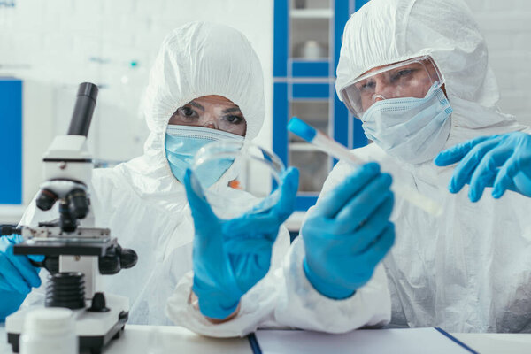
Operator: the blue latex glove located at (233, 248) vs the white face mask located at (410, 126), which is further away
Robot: white face mask
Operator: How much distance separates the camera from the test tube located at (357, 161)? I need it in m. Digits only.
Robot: 0.694
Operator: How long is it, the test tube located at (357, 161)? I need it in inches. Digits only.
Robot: 6.3
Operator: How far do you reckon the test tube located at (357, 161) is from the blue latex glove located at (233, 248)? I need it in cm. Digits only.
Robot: 14.0
